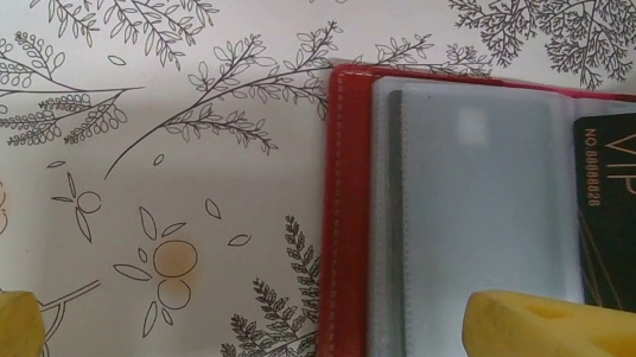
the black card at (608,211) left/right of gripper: right
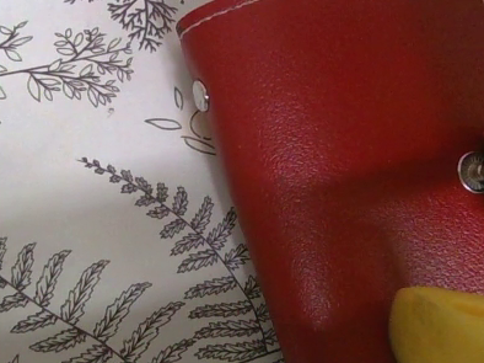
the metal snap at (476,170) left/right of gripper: right
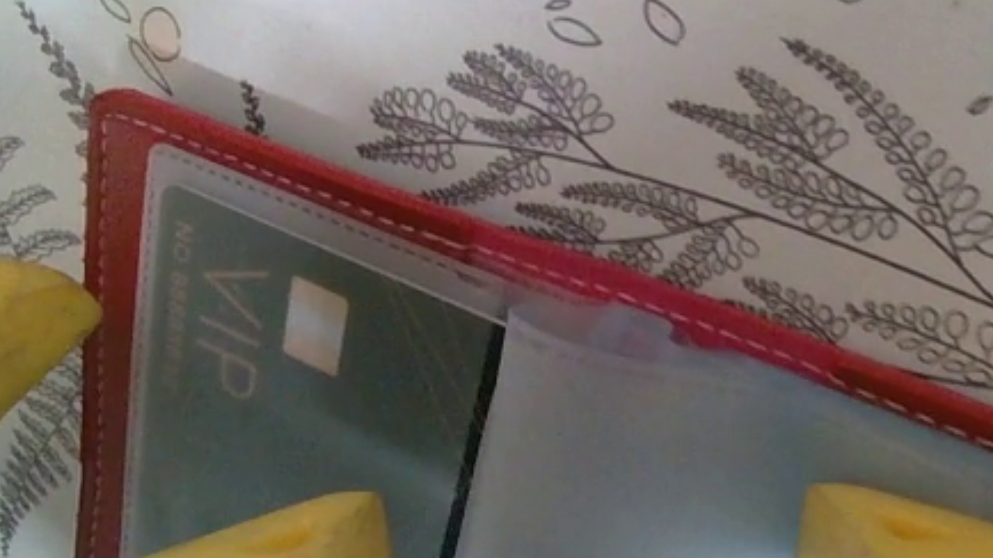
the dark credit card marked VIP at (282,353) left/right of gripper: left
